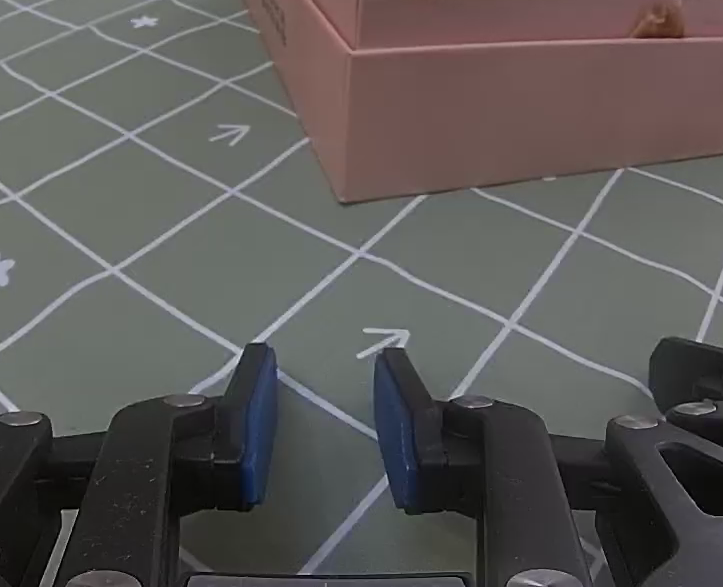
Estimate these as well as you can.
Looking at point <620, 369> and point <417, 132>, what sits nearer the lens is point <620, 369>.
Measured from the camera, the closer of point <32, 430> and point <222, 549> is point <32, 430>.
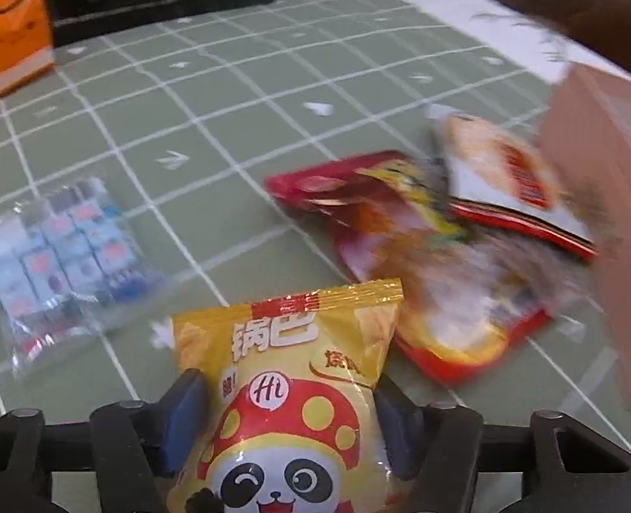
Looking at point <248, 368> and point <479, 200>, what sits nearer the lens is point <248, 368>.
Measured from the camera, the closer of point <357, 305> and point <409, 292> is point <357, 305>.
